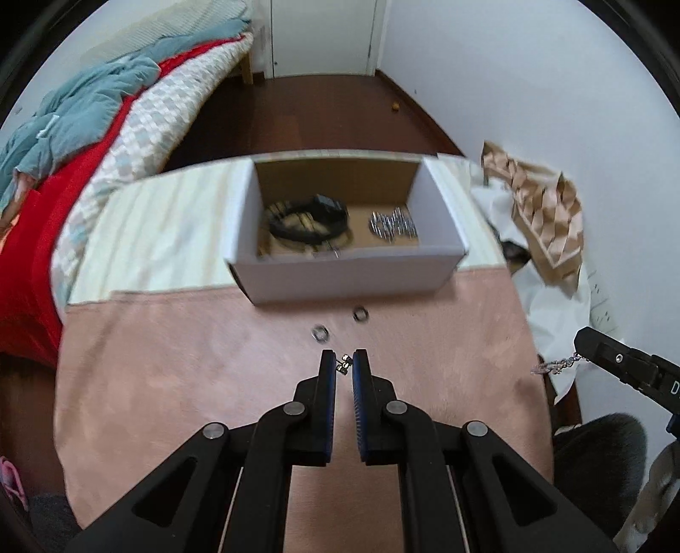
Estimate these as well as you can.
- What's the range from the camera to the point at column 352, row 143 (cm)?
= 110.8
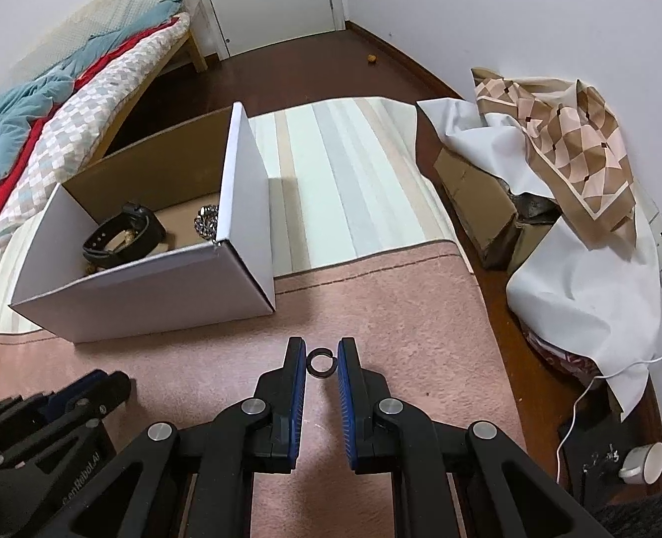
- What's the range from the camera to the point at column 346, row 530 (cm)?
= 10.7
